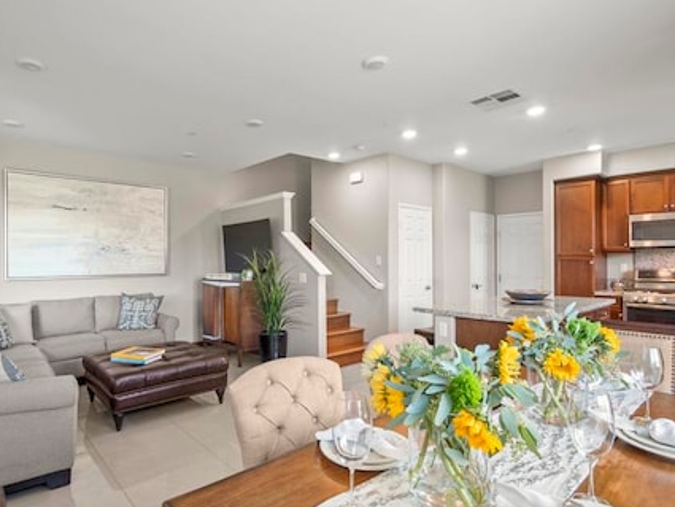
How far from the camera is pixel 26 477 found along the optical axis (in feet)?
7.47

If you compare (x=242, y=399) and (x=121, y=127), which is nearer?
(x=242, y=399)

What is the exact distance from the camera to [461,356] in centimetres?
103

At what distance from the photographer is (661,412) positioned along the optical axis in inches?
68.4

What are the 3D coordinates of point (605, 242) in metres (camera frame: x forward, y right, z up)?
(6.01, 3.51, 0.14)

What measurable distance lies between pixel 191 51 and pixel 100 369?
2.54 m

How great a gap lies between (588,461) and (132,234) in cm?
579

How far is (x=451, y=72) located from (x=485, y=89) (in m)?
0.49

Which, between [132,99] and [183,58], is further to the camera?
[132,99]

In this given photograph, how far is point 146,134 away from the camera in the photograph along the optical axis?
180 inches

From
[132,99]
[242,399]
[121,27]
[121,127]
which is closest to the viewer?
[242,399]

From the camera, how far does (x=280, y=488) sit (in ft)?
3.56

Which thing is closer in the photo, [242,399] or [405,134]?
[242,399]

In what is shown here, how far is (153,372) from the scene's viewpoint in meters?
3.36

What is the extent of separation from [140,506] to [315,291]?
3107 mm

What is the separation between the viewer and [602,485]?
116 centimetres

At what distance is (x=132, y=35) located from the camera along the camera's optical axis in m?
2.61

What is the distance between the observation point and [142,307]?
198 inches

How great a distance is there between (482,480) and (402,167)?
17.1ft

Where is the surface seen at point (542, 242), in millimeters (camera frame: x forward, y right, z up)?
(6842, 3081, 164)

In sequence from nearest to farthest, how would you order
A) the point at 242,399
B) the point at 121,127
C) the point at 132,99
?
the point at 242,399 → the point at 132,99 → the point at 121,127

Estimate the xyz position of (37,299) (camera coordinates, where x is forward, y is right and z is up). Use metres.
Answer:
(4.91, -3.60, -0.55)

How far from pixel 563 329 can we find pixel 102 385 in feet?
10.9
